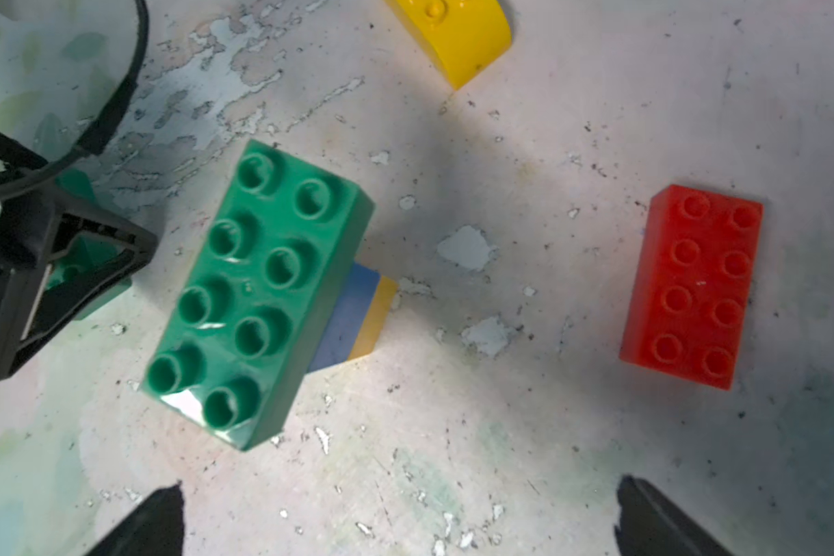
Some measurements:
### Shift the hand to face the green brick at x=262, y=289: how much over and up or down? Measure in inches. Positive means right and down.
-1.2, -1.1

### What is the separation between the fingertips and the yellow round-topped brick at x=449, y=12? Measure in inches.
7.0

### From the fingertips, how far forward (along the gripper axis) is the green brick at x=262, y=289? Measure in inches.
1.2

